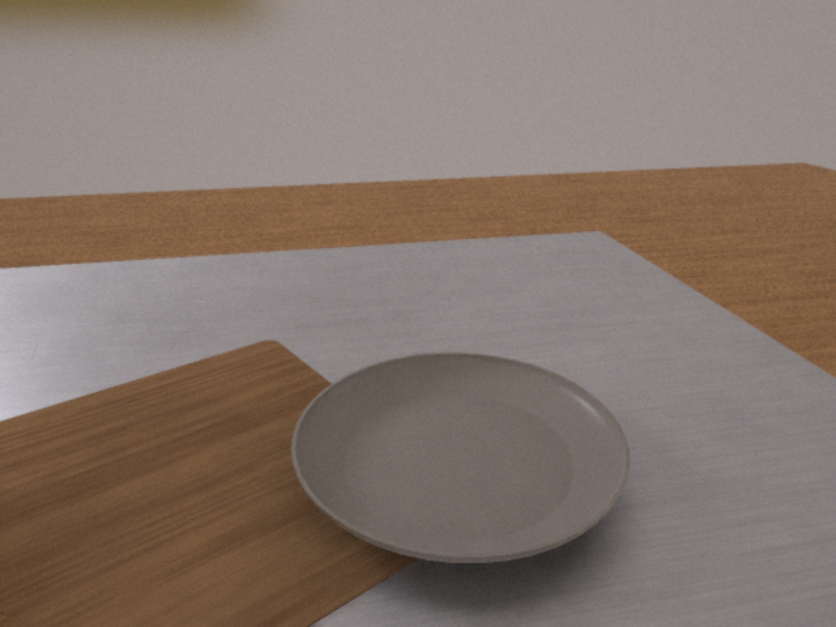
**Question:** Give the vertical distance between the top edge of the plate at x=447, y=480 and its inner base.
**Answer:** 15 mm.

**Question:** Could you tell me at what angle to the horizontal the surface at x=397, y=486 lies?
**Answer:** 0 degrees.

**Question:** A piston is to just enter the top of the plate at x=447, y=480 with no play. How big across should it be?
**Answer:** 155 mm.

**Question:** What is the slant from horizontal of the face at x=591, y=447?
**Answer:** 24 degrees.

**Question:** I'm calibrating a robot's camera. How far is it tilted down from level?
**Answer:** 24 degrees.

